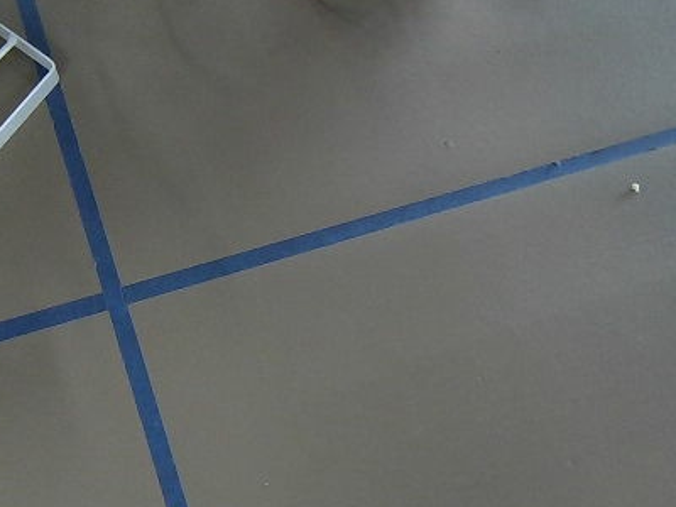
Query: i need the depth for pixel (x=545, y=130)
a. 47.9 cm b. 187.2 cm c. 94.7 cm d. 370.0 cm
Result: a.
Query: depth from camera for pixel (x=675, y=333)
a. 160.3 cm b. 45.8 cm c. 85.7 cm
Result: b.
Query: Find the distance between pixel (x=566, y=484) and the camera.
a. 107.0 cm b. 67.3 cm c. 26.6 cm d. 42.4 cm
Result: d.
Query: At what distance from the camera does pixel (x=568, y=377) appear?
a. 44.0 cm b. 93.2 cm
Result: a.
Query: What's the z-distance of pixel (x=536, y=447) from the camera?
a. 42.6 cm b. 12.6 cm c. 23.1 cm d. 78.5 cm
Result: a.
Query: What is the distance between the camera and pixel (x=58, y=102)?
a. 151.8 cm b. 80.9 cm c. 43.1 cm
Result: c.
